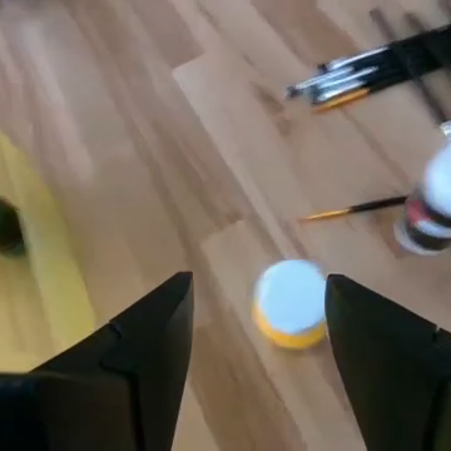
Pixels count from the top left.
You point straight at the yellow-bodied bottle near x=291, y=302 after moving 0.013 m right and 0.020 m down.
